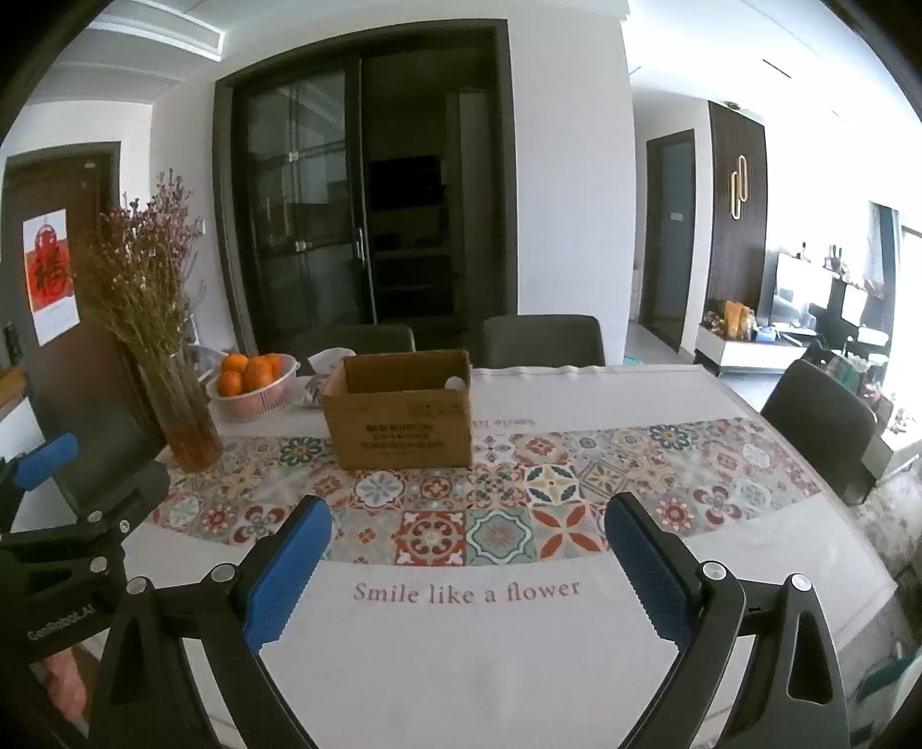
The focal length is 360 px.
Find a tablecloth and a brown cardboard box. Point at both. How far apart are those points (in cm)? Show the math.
Tablecloth: at (461, 662), depth ≈ 30.0 cm
Brown cardboard box: at (403, 426), depth ≈ 54.4 cm
Difference in the image plane ≈ 25.3 cm
Depth difference = 54.4 - 30.0 = 24.4 cm
Straight-line distance = √(difference in the image plane² + depth difference²) = √(25.3² + 24.4²) = 35.1 cm
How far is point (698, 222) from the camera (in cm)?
224.1
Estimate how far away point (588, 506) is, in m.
0.494
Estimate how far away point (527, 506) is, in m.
0.506
